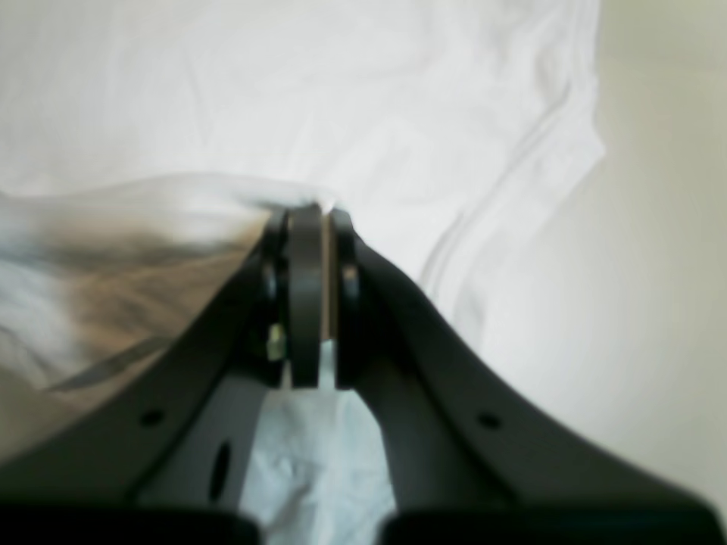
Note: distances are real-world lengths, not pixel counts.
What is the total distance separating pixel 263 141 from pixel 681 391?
9.43 inches

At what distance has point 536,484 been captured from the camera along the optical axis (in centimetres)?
5.0

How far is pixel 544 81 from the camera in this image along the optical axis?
0.22m

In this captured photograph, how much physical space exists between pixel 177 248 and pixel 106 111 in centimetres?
8.9

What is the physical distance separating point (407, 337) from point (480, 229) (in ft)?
0.49

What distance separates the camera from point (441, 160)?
0.21 m

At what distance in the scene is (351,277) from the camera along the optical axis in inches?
3.77

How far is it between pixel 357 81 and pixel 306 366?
171mm

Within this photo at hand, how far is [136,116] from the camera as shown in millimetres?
210

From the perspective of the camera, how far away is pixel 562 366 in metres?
0.21

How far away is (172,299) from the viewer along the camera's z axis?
0.20 m

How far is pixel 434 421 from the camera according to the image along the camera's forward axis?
6.3cm

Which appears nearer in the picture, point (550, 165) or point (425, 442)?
point (425, 442)

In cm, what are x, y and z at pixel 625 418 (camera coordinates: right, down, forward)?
(12.5, 7.1, 21.4)

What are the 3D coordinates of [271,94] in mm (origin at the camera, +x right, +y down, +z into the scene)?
(-49, -94, 214)

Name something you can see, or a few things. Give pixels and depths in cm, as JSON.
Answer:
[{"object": "shirt", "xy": [136, 91], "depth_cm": 21.0}]

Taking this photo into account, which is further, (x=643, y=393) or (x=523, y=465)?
(x=643, y=393)
